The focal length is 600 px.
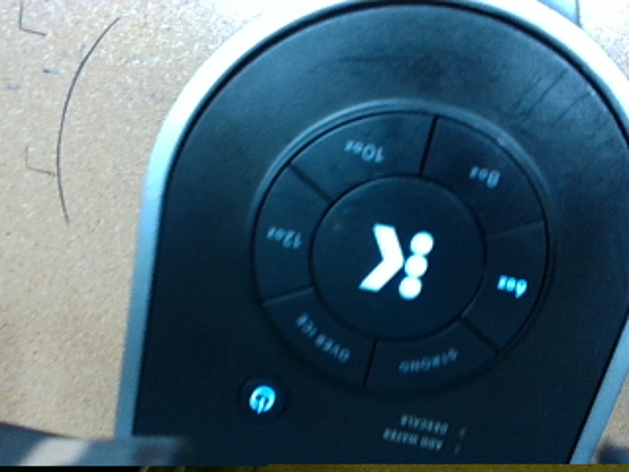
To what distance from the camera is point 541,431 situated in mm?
148

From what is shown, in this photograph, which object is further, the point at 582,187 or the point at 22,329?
the point at 22,329

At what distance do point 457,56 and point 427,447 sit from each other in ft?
0.31

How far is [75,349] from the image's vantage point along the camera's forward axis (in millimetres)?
503

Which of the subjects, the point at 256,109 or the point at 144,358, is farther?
the point at 144,358

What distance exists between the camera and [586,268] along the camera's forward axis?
0.14m

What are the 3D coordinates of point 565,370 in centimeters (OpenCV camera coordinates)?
(5.7, 3.2, 14.3)

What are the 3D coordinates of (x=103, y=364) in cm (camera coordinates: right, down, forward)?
(-18.5, 10.9, 50.6)

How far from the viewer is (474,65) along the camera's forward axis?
0.12 m

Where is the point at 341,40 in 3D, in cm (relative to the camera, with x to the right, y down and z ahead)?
(0.3, -4.0, 12.3)

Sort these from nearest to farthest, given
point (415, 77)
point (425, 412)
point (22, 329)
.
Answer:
point (415, 77) < point (425, 412) < point (22, 329)

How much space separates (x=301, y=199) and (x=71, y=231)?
389 millimetres

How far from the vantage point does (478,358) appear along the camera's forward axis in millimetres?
142

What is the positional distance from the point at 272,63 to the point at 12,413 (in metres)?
0.52

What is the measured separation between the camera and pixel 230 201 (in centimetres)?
13.5

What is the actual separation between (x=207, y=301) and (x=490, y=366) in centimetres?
6.9

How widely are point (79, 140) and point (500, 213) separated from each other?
1.286ft

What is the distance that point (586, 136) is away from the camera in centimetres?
12.6

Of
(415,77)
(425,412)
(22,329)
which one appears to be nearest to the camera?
(415,77)

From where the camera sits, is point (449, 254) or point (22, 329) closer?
point (449, 254)

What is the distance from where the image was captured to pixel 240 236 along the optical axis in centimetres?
13.7

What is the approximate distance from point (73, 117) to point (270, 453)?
365 mm

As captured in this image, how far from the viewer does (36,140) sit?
1.480 feet
